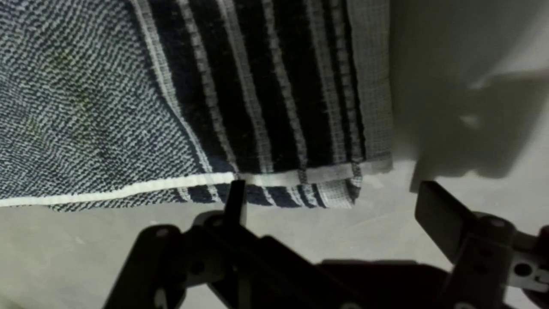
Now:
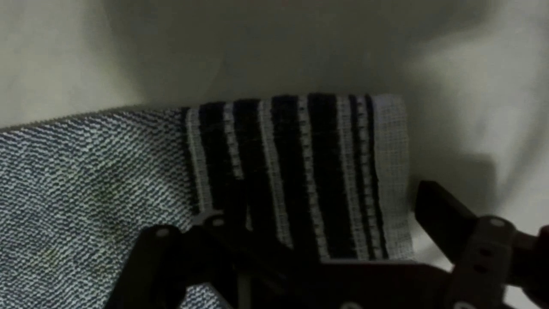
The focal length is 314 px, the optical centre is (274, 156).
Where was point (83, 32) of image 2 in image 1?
out of view
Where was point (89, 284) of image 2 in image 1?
[73, 149]
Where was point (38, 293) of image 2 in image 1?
[35, 158]
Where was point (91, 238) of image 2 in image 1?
[60, 107]
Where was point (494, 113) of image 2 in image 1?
out of view
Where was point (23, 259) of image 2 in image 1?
[11, 128]
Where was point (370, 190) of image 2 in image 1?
[342, 44]
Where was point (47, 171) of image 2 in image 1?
out of view
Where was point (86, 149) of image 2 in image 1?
[23, 7]
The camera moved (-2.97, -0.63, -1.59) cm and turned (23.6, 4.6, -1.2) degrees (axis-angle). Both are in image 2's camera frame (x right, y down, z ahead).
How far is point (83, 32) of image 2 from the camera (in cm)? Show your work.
Same point in image 1: out of view, so can't triangulate
Depth ≈ 18.6 cm
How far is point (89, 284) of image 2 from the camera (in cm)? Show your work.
Same point in image 1: (73, 149)
Lens distortion: small
Corrected for the turn = (73, 149) rotated by (-23.6, -4.6, 1.2) degrees = (16, 283)
Shift in x = 16 - 89 = -73 px
Pixels from centre = 16 - 274 = -258 px
Depth = (focal length * move right - pixels from centre * move ahead) / shift = (314 * (-2.97) - (-258) * (-1.59)) / (-73) = (-932.58 - 410.22) / (-73) = -1342.8 / (-73) = 18.4 cm
